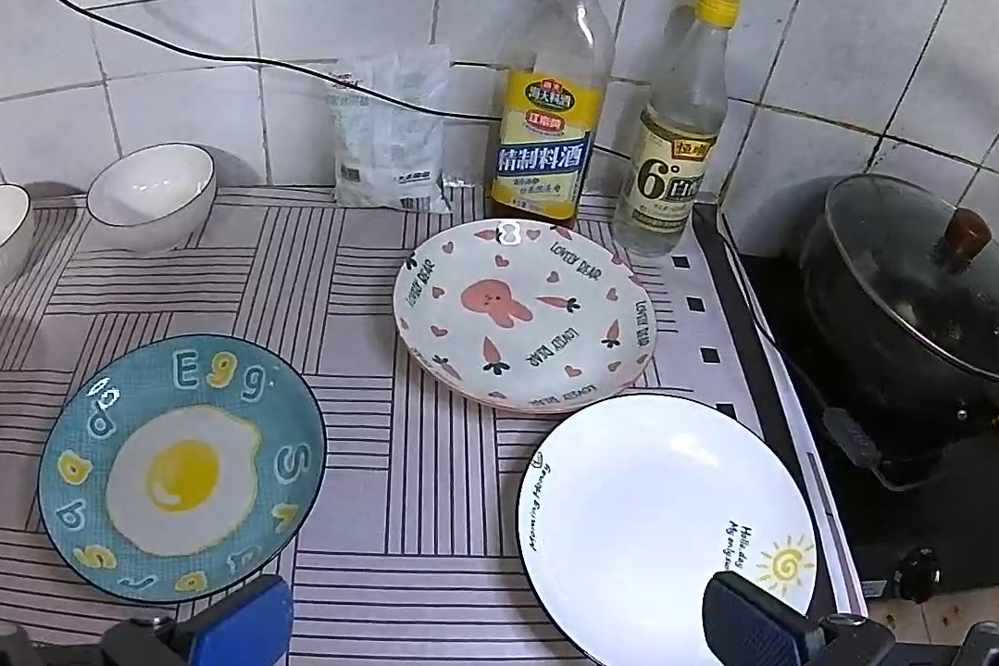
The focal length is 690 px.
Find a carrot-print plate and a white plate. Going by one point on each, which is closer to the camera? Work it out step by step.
Carrot-print plate: at (523, 314), depth ≈ 52.1 cm
White plate: at (646, 494), depth ≈ 43.7 cm
Comparison: 43.7 < 52.1
Closer: white plate
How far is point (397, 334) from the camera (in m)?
0.504
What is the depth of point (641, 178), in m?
0.534
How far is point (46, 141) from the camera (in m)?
0.513
